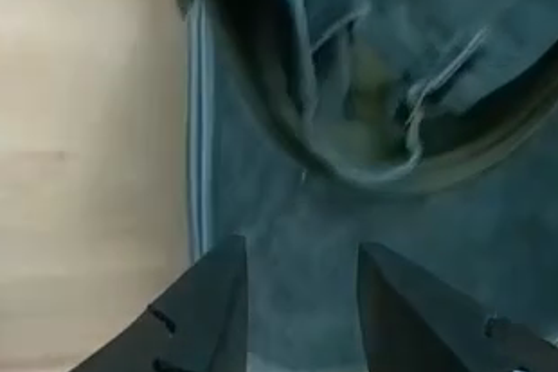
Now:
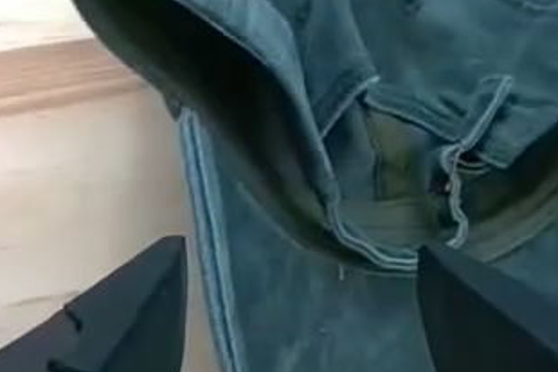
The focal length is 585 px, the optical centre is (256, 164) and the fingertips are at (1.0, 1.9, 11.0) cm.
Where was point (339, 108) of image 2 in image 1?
[329, 29]
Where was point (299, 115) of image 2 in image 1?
[295, 31]
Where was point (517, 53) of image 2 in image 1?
[495, 11]
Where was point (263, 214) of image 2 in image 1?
[246, 111]
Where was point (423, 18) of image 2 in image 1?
out of view
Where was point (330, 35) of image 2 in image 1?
out of view
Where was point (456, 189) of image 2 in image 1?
[415, 123]
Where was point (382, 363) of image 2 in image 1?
[322, 262]
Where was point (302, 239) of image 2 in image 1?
[276, 141]
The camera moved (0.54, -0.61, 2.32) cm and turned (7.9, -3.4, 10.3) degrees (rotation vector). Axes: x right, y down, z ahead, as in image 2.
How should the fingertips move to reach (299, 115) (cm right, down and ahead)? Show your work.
Match in image 1: (295, 31)
Lens distortion: small, but there's too little parallax to triangulate reliably
Estimated depth ≈ 16.4 cm
Right of the camera = (x − centre x) × depth ÷ focal length = (299 − 256) × 16.4 ÷ 585 = 1.2 cm
Down from the camera = (y − centre y) × depth ÷ focal length = (115 − 164) × 16.4 ÷ 585 = -1.4 cm
Offset = (right, down, depth) − fingertips = (1.2, -1.4, 16.4) − (1.0, 1.9, 11.0) = (0.2, -3.3, 5.4) cm
Between the fingers? no
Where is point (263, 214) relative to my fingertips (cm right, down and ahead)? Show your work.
Match in image 1: (246, 111)
Lens distortion: small
Corrected for the turn = (246, 111) rotated by (-7.9, 3.4, -10.3) degrees = (279, 191)
Parallax in y = 191 − 214 = -23 px
Pixels from centre = 191 − 164 = 27 px
Depth = (focal length × move down − pixels from centre × move ahead) ÷ parallax = (585 × (-0.61) − 27 × 2.32) ÷ (-23) = (-356.85 − 62.64) ÷ (-23) = -419.49 ÷ (-23) = 18.2 cm
Right of the camera = (x − centre x) × depth ÷ focal length = (263 − 256) × 18.2 ÷ 585 = 0.2 cm
Down from the camera = (y − centre y) × depth ÷ focal length = (214 − 164) × 18.2 ÷ 585 = 1.6 cm
Offset = (right, down, depth) − fingertips = (0.2, 1.6, 18.2) − (1.0, 1.9, 11.0) = (-0.8, -0.3, 7.2) cm
Between the fingers? no
